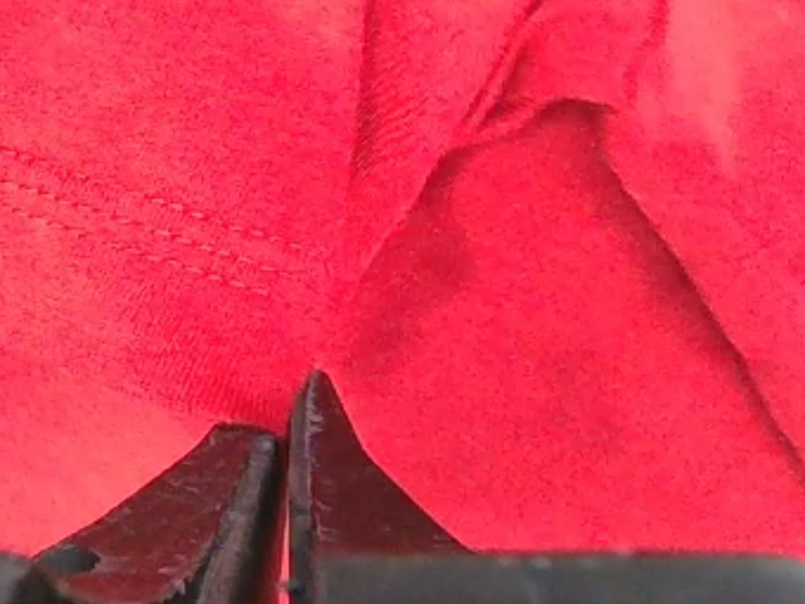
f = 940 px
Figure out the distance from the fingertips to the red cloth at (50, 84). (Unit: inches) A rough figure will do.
2
